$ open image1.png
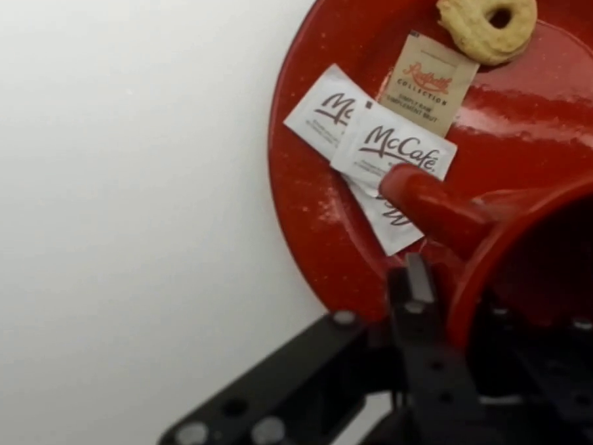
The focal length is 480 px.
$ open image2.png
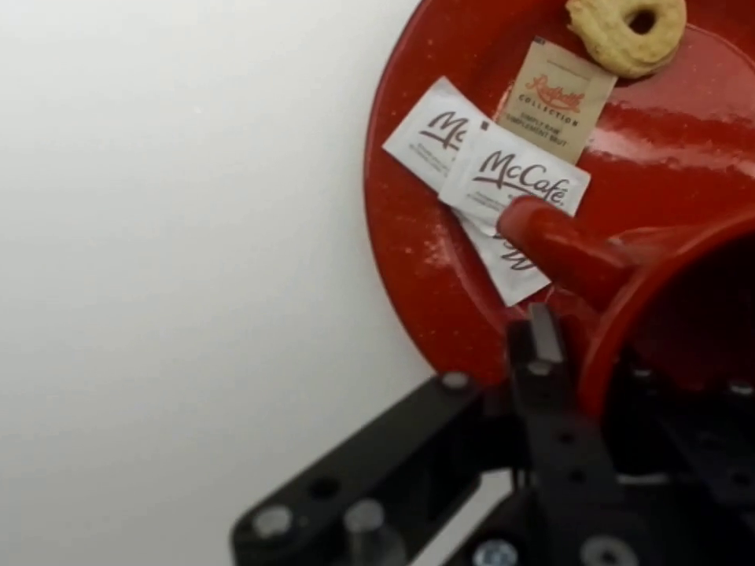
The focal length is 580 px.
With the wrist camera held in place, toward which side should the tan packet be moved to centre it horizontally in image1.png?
left
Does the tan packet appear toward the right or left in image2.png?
right
